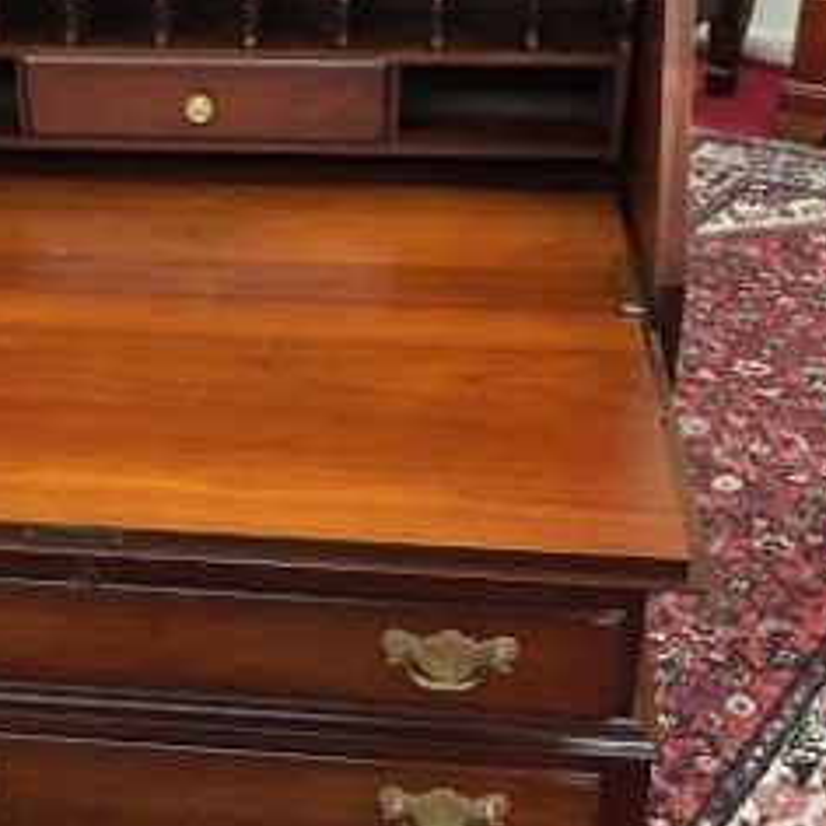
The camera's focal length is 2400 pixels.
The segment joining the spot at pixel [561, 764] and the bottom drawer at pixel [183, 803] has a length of 0.3 m.
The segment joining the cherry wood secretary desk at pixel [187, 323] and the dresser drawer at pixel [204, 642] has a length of 0.3 m.
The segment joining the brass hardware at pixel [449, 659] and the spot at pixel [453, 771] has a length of 0.1 m.
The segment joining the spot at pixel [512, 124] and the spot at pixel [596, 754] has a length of 0.7 m.
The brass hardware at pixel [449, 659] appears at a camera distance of 1.9 m.
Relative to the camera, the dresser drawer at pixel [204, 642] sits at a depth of 1.9 m.
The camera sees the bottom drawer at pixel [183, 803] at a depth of 2.0 m.
